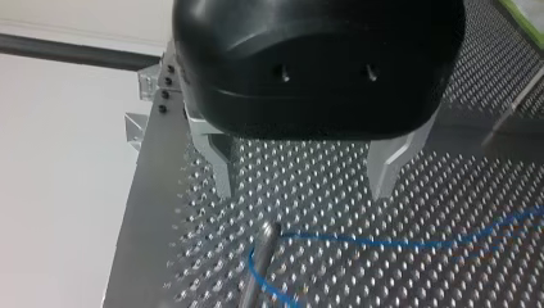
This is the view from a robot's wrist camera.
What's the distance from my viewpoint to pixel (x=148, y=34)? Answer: 1658 mm
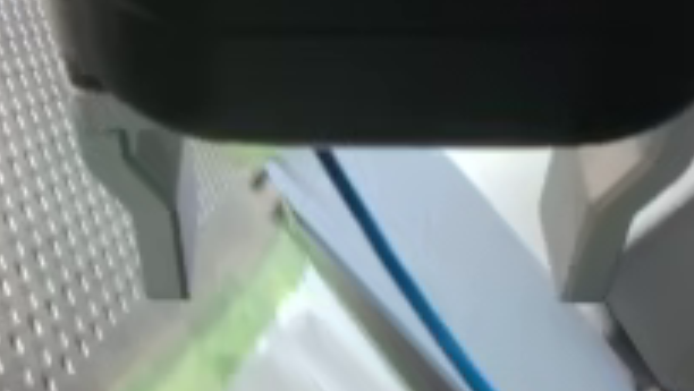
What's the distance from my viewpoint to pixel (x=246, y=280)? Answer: 671 mm
